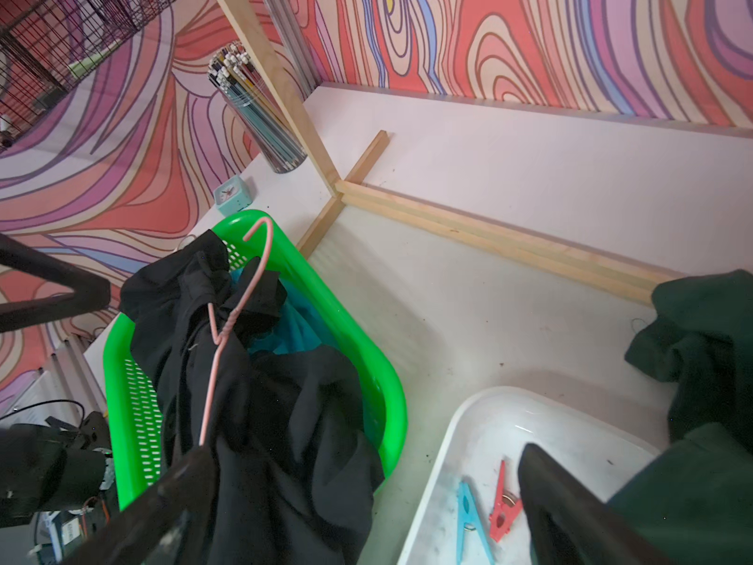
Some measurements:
In the left-right direction, the green basket near (x=136, y=418) is displaced from the claw by 26.3cm to the left.
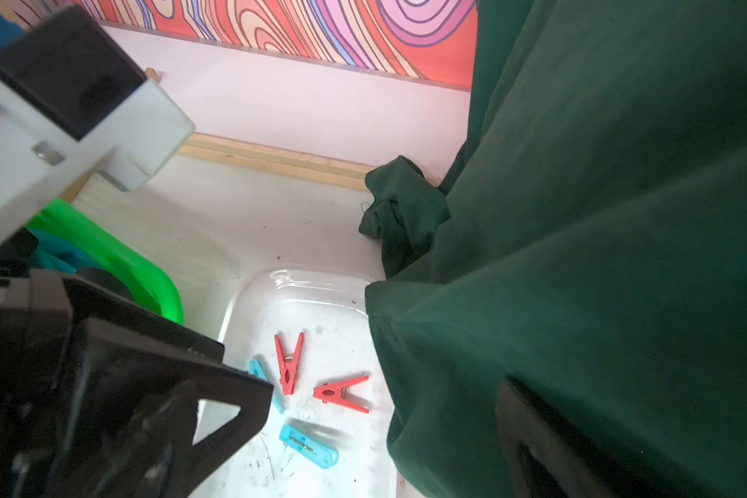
In the left-right direction, the green basket near (x=59, y=220) is displaced from the claw by 29.5cm to the left.
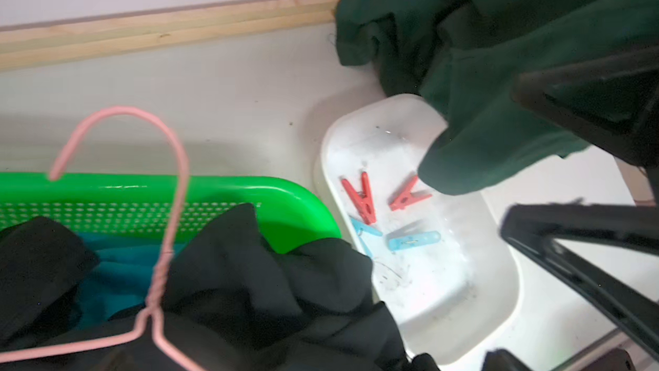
In the left-right direction, the light blue clothespin near (x=423, y=238) is displaced from the claw by 13.5cm to the right.
